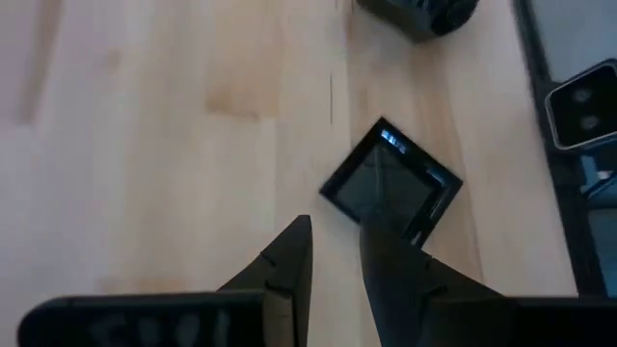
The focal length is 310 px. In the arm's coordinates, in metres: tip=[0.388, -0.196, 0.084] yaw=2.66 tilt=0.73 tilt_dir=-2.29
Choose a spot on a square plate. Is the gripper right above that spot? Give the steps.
Square plate: pixel (391, 186)
Going straight down, the gripper lands at: (305, 253)
Gap right in the picture: about 0.049 m
Gap up in the picture: about 0.038 m
Picture right, in the arm's axes = (cos(yaw), sin(yaw)) = (cos(2.66), sin(2.66)) = (-0.886, 0.463)
Picture up, in the arm's axes = (-sin(yaw), cos(yaw)) = (-0.463, -0.886)
Move = gap right * picture right + gap up * picture up = 0.049 * (-0.886, 0.463) + 0.038 * (-0.463, -0.886) = (-0.061, -0.011) m
Goal = tip + move = (0.388, -0.196) + (-0.061, -0.011) = (0.327, -0.207) m
Distance to move = sqrt((-0.061)^2 + (-0.011)^2) = 0.062 m
Lined up (within 0.02 m)? 0.062 >= 0.02, so no
